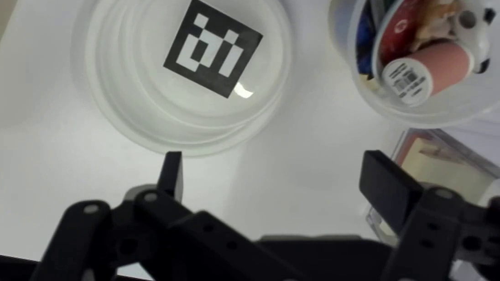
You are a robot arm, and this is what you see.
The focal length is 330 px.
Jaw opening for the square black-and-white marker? around 55 mm
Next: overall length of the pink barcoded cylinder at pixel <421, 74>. around 49 mm
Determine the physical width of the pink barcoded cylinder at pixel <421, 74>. around 27 mm
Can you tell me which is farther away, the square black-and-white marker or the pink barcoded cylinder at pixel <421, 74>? the square black-and-white marker
